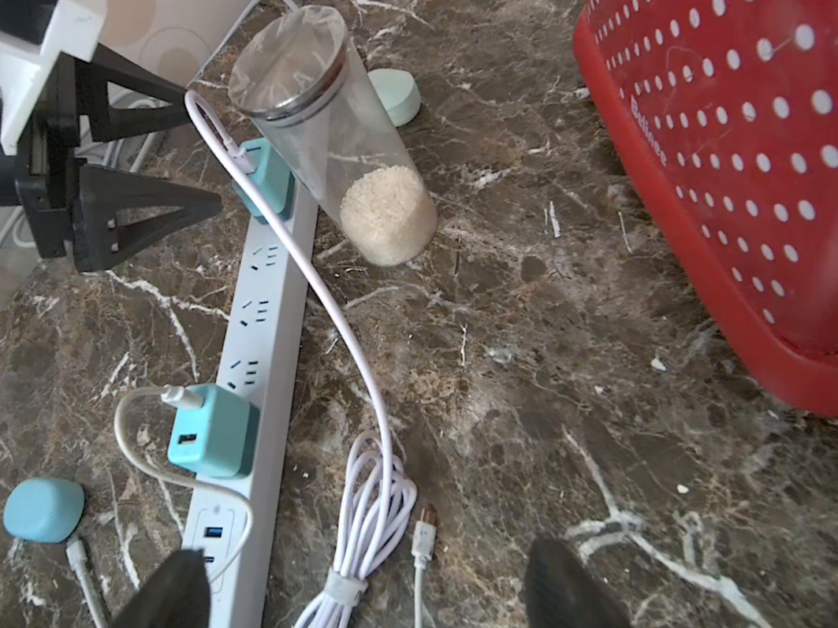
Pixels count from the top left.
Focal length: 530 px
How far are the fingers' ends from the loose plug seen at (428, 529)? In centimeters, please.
20.0
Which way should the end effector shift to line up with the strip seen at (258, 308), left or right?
left
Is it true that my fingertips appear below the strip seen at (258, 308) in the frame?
yes
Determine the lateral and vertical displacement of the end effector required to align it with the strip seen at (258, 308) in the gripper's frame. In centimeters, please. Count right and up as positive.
(-7.6, -9.8)
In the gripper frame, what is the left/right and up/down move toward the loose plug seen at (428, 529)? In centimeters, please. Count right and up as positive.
(3.2, -14.8)
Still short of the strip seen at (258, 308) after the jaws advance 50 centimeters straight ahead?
no
